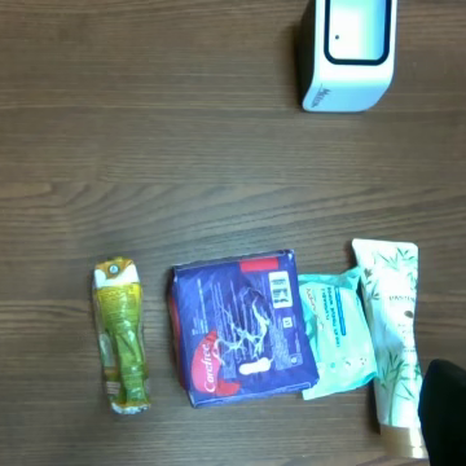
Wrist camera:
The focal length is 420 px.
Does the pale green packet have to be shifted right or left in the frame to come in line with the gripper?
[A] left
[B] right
A
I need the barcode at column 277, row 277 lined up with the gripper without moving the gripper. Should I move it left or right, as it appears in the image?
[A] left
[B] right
A
